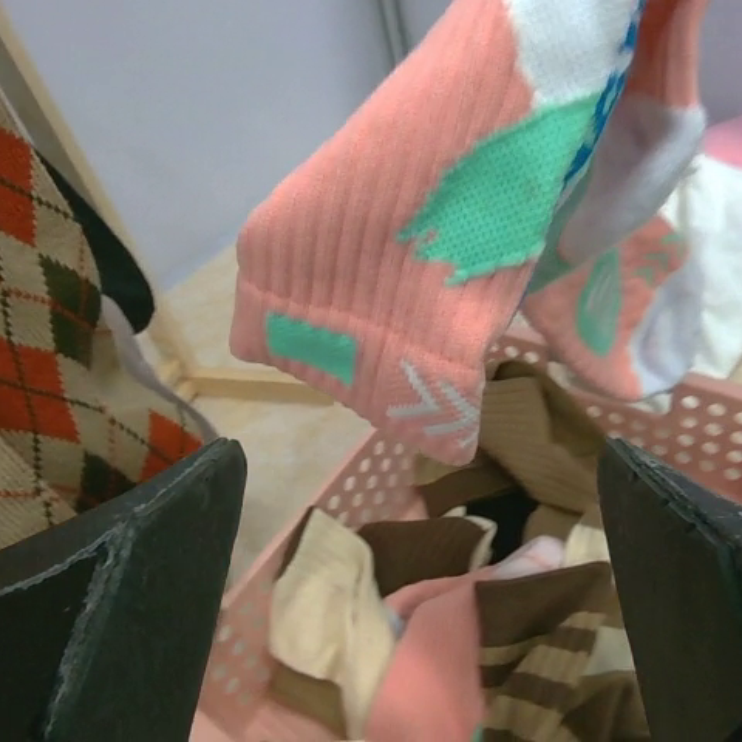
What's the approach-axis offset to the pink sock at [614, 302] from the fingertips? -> 4.8 inches.
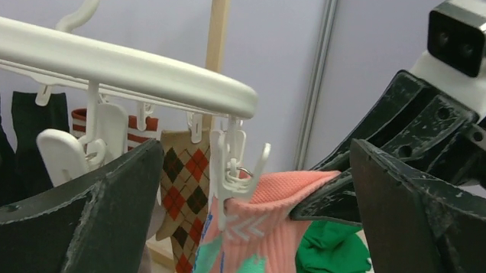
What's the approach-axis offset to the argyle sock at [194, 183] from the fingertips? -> 4.6 inches.
